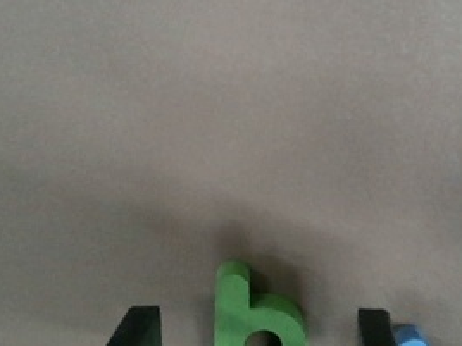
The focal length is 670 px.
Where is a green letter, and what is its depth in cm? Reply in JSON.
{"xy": [261, 339], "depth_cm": 17.6}
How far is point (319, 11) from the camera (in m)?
0.160
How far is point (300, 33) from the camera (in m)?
0.161
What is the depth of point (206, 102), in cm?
16.4
